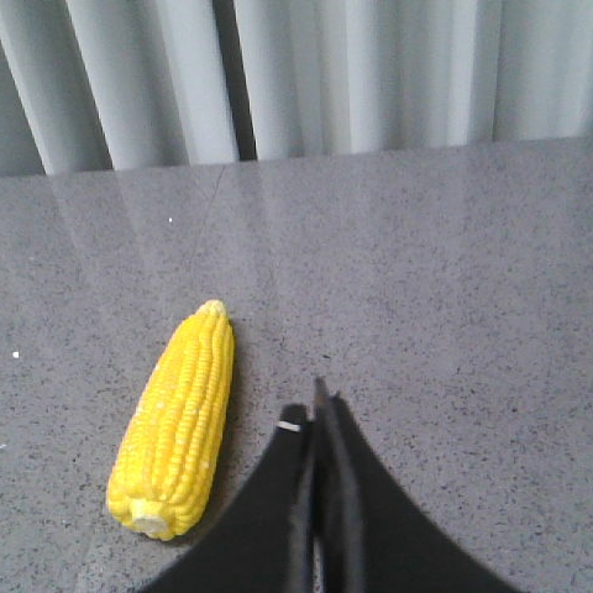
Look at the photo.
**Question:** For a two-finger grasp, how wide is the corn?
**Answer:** 5.0 cm.

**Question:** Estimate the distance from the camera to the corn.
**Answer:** 32.0 cm.

